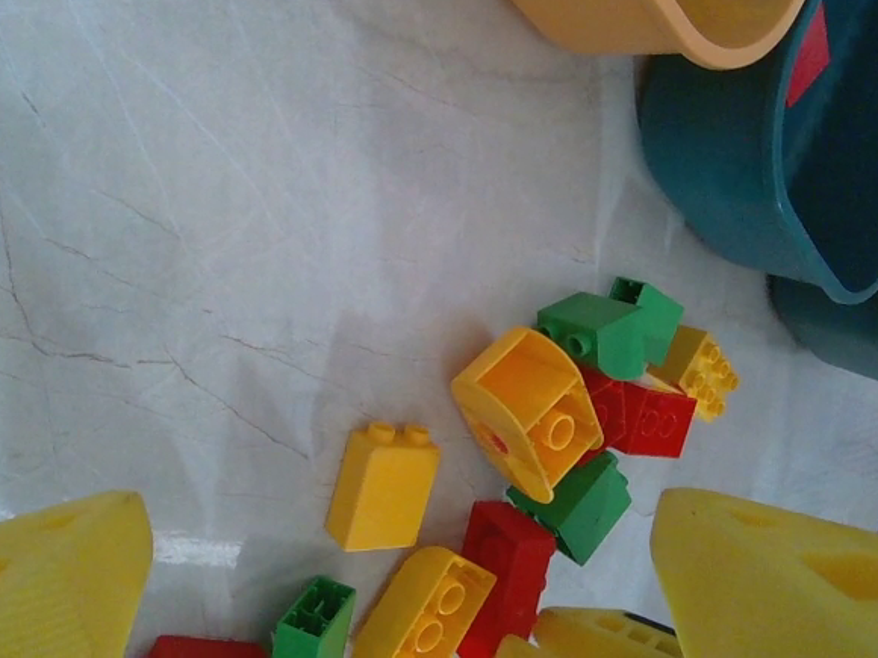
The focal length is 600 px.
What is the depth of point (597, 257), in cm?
26.6
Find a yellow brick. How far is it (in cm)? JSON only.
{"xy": [389, 469], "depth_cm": 20.5}
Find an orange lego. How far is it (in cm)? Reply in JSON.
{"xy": [519, 394], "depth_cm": 20.6}
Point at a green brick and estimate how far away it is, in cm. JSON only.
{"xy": [662, 310], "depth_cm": 27.6}
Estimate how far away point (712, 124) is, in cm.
22.6
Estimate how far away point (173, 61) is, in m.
0.15
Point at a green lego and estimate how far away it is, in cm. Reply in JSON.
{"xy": [315, 626], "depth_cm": 19.8}
